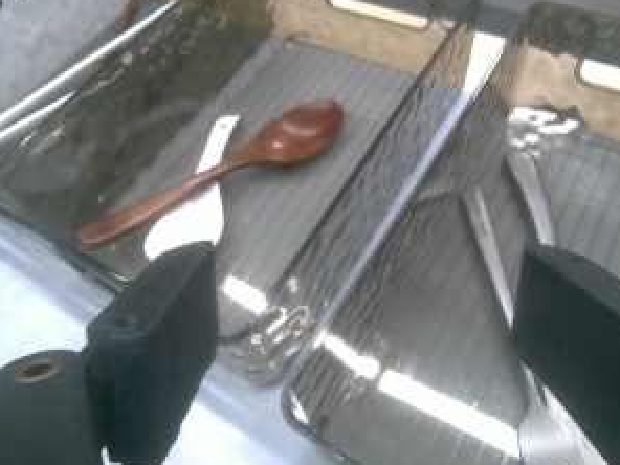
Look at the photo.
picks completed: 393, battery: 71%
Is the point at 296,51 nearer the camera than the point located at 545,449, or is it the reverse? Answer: The closer one is the point located at 545,449.
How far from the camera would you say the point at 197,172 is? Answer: The point at 197,172 sits about 28.8 cm away.
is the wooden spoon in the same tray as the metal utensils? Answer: no, it's in the other tray
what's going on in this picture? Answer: two clear smoky-tinted trays sit side by side between dark gripper fingers, one holding a brown wooden spoon and a white spoon and the other holding silver metal utensils.
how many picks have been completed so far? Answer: 393 picks have been completed.
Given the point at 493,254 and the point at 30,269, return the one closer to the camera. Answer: The point at 493,254 is closest.
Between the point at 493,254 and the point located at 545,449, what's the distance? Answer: I'd say 10.0 cm.
